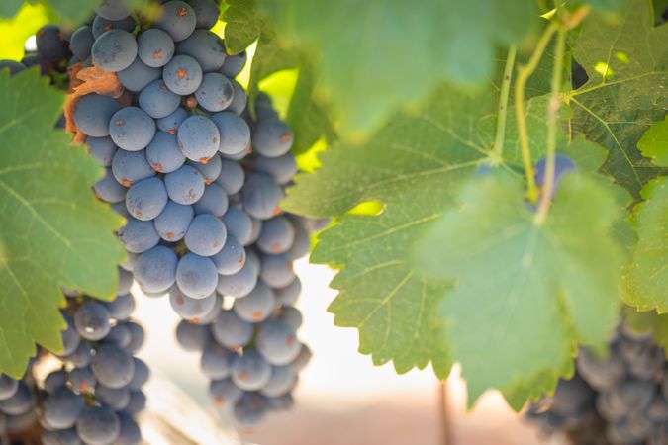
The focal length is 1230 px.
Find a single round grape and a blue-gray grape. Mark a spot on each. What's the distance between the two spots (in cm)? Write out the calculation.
Single round grape: pixel (156, 269), depth ≈ 42.8 cm
Blue-gray grape: pixel (132, 129), depth ≈ 41.4 cm
Offset in the image plane ≈ 4.8 cm
Depth offset = 42.8 - 41.4 = 1.4 cm
Straight-line distance = √(offset in the image plane² + depth offset²) = √(4.8² + 1.4²) = 5.0 cm
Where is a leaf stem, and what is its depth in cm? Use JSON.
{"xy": [551, 127], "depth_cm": 34.5}
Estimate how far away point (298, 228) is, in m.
0.49
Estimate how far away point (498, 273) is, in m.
0.34
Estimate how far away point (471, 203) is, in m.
0.34
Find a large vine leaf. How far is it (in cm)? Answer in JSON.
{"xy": [524, 279], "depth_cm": 34.4}
